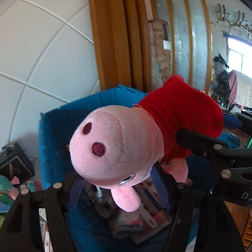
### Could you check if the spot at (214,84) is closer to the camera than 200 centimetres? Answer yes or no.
no

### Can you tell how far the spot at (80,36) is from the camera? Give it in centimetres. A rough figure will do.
~53 centimetres

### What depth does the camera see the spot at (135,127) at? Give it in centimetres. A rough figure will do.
~8 centimetres

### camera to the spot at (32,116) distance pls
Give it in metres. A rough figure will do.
~0.50 metres

